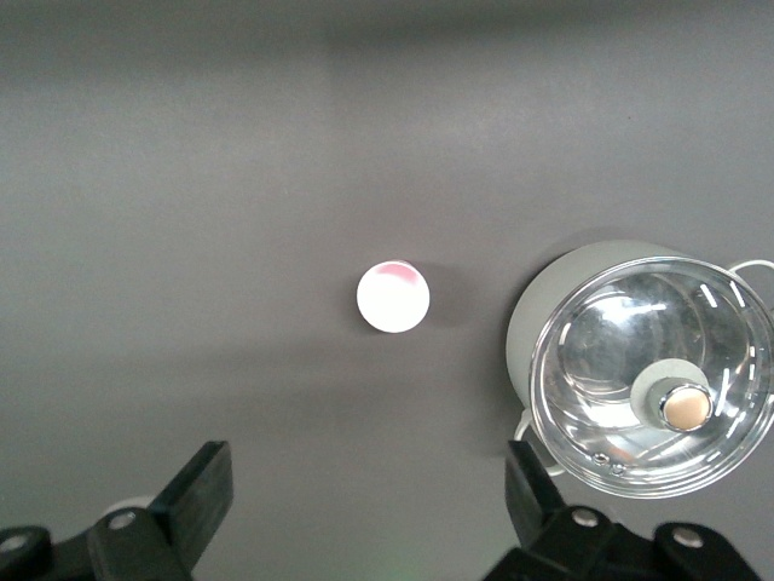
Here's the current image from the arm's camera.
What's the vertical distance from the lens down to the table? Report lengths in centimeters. Approximately 57.0cm.
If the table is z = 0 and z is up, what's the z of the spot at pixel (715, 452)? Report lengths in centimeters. Approximately 13.0cm.
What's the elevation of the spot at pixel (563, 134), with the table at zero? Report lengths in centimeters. Approximately 0.0cm.
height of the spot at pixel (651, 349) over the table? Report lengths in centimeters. Approximately 5.3cm.
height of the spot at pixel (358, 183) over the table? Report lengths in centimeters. Approximately 0.0cm.
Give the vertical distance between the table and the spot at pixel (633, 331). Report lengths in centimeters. Approximately 5.4cm.
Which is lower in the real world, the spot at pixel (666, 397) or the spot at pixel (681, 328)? The spot at pixel (681, 328).
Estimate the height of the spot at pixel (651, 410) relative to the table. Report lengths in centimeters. Approximately 17.5cm.
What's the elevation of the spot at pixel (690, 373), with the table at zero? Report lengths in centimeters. Approximately 17.0cm.
